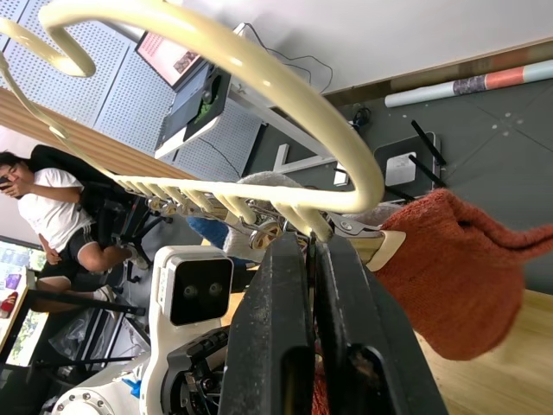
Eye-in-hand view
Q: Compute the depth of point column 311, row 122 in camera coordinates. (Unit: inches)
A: 2.5 in.
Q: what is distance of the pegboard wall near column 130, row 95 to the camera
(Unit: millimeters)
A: 1559 mm.
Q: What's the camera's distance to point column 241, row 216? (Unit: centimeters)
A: 11.0 cm.
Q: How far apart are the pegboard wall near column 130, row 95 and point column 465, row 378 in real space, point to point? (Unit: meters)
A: 1.659 m.
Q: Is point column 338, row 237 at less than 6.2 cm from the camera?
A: No.
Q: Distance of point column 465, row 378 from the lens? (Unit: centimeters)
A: 29.1 cm.
